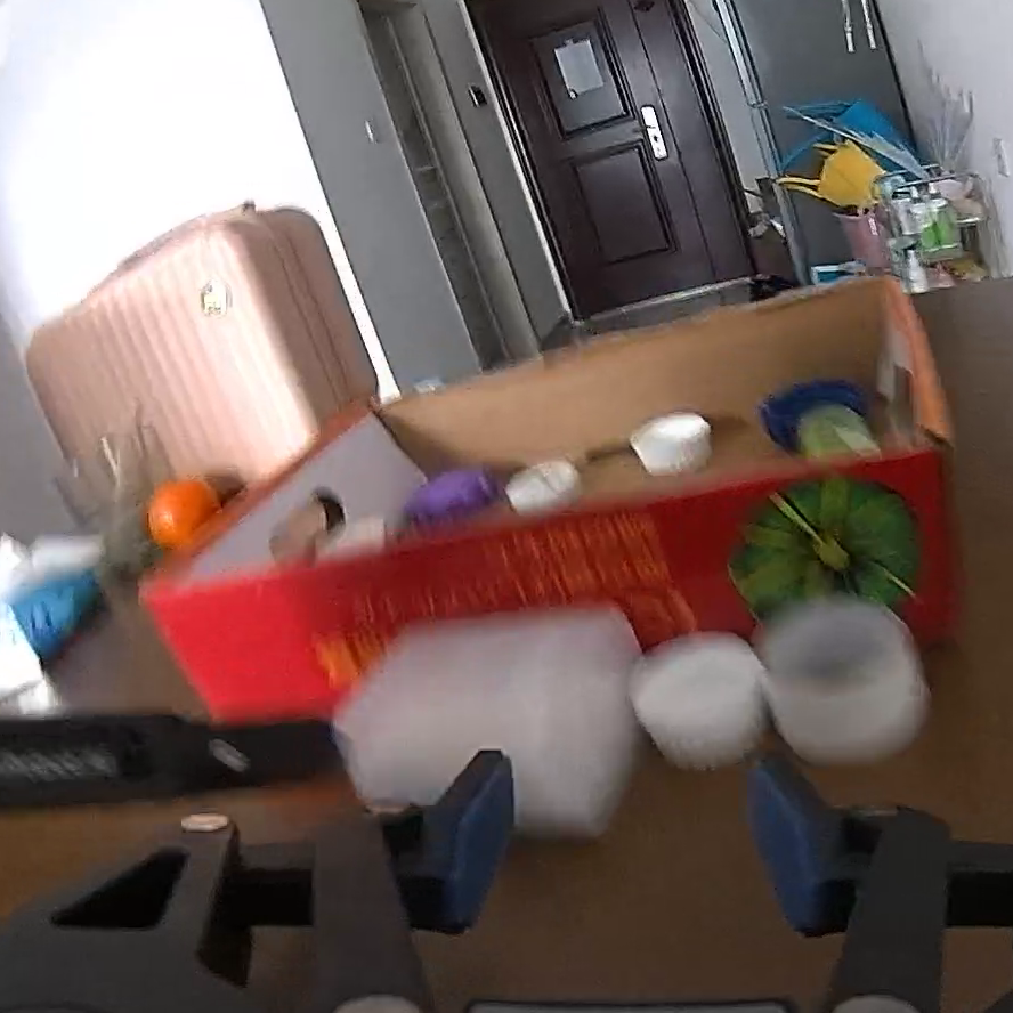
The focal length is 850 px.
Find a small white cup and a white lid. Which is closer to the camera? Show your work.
Small white cup: at (847, 678), depth ~ 21.5 cm
White lid: at (701, 695), depth ~ 24.1 cm
Depths: 21.5 < 24.1
Answer: small white cup
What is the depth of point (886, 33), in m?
2.340
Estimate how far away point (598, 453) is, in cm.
47.7
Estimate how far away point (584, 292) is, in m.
4.666
